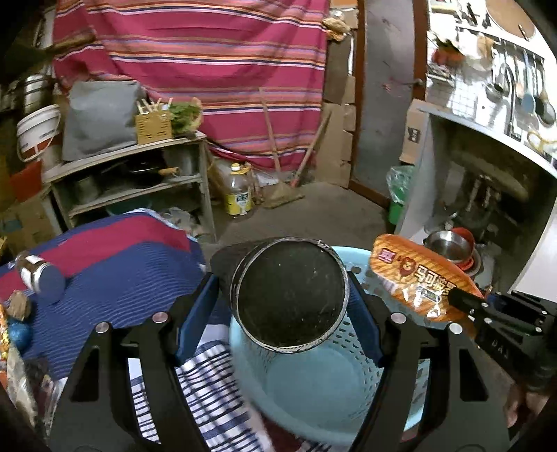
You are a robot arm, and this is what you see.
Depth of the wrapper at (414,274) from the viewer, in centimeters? 18.9 centimeters
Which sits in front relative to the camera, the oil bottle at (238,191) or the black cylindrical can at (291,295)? the black cylindrical can
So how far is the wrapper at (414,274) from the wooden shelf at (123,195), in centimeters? 106.3 centimeters
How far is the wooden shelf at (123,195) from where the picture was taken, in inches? 31.4 inches
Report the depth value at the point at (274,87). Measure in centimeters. 129.4 centimeters
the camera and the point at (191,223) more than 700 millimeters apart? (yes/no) yes
